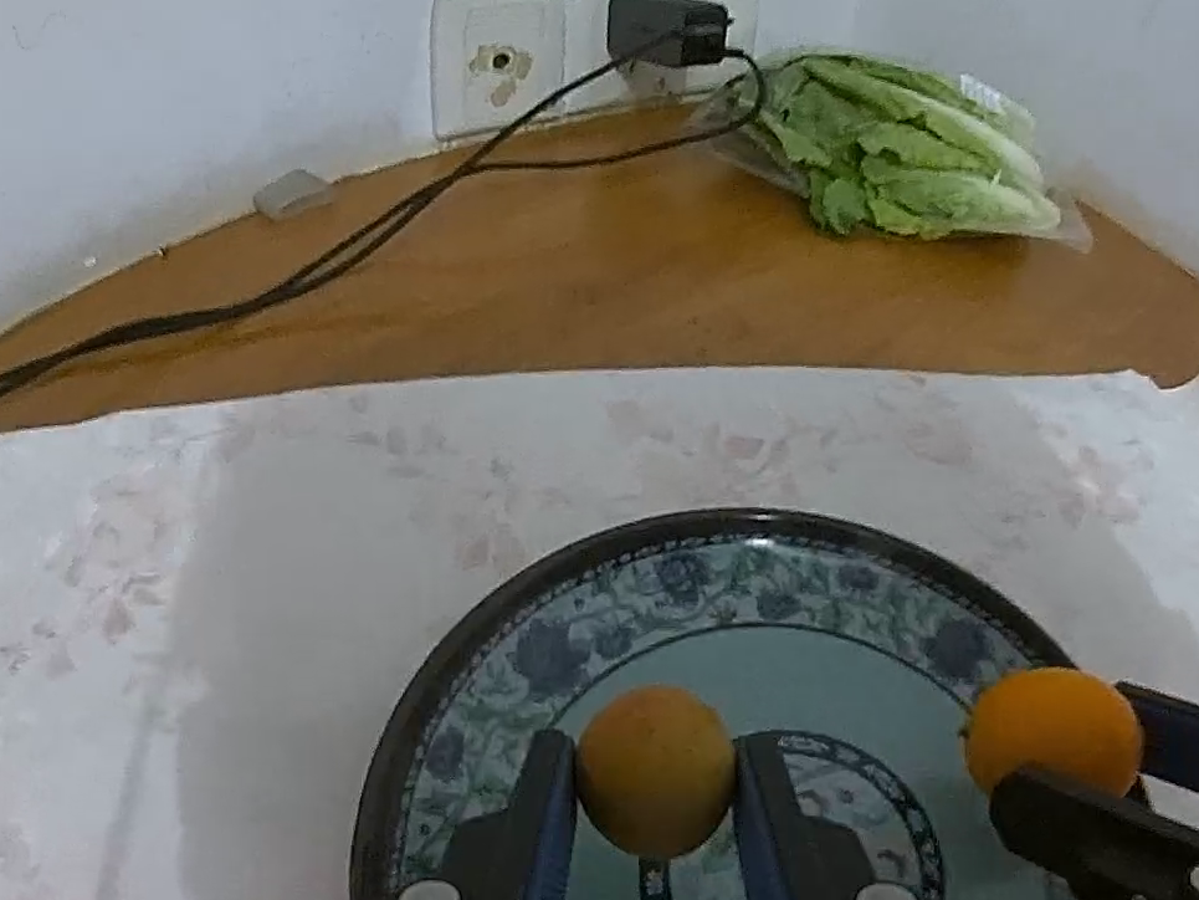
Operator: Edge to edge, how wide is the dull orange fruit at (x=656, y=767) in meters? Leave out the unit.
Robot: 0.024
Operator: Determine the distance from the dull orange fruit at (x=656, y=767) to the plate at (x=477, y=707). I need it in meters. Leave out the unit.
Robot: 0.060
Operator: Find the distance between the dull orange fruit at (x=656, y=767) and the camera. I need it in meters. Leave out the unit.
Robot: 0.108
